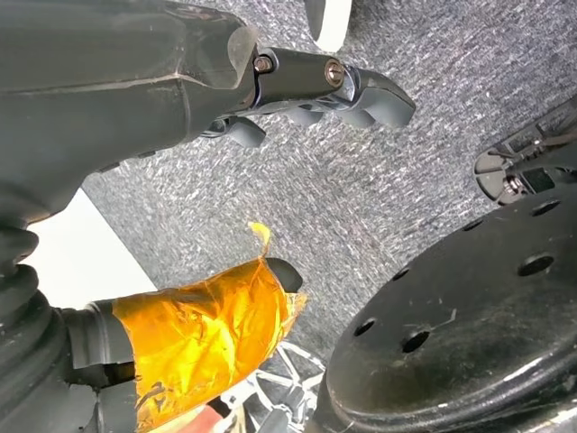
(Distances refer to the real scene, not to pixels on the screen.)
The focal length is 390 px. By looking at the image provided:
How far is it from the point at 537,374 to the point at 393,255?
730 millimetres

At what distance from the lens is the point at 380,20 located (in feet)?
1.942

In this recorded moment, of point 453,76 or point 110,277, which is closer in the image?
point 453,76

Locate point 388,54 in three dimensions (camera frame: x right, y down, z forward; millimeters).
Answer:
(158, -256, 607)

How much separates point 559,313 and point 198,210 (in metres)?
1.059

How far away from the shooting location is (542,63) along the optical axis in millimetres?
497

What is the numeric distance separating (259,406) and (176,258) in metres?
0.524

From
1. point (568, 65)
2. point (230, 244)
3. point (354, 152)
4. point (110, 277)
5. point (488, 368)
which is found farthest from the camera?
point (110, 277)

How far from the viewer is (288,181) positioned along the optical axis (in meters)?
0.852

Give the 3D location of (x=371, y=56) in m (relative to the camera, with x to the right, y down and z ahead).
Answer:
(0.136, -0.259, 0.623)

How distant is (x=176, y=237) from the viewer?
1215 millimetres

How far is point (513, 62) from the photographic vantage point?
515 millimetres

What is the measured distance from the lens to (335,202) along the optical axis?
2.624 feet

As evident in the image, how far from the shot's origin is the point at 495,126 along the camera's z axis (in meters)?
0.563

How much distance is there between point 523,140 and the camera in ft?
1.737

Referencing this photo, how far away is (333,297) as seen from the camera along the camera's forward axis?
0.932 m

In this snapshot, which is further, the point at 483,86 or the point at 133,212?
the point at 133,212

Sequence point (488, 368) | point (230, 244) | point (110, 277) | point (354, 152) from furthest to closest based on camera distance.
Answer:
point (110, 277) → point (230, 244) → point (354, 152) → point (488, 368)

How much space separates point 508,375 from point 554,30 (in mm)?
570

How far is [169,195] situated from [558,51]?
969mm

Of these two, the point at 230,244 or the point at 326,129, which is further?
the point at 230,244

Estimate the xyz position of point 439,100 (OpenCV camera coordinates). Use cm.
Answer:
(23.6, -18.1, 59.3)

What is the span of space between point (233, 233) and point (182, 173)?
0.210 metres
